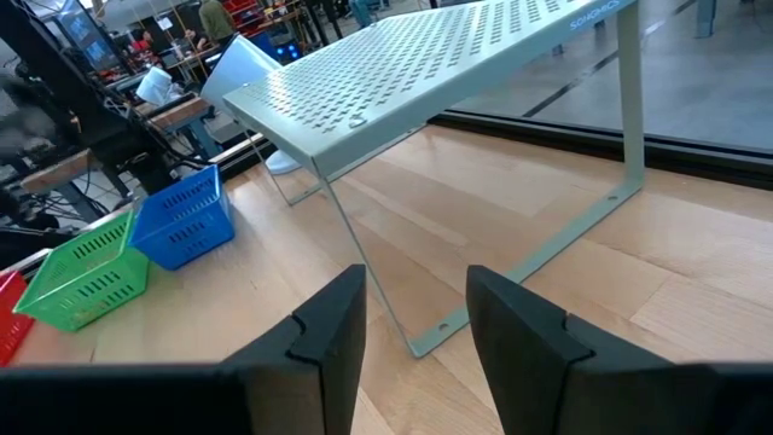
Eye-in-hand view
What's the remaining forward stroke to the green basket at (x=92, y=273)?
Approximately 268 mm.

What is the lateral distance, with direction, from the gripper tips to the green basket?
Left by 322 mm.

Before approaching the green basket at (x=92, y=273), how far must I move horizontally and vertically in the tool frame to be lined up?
Left by 322 mm, down by 148 mm.

